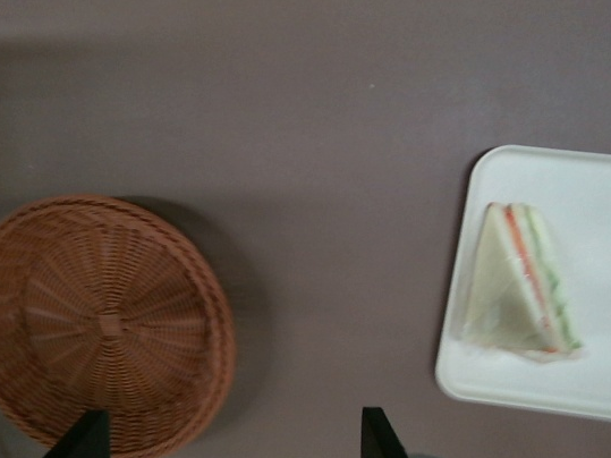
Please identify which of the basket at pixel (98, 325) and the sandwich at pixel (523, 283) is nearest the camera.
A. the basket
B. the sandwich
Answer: B
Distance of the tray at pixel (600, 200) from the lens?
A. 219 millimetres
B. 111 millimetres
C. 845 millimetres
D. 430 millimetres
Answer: D
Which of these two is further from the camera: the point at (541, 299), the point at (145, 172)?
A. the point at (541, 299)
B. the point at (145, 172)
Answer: B
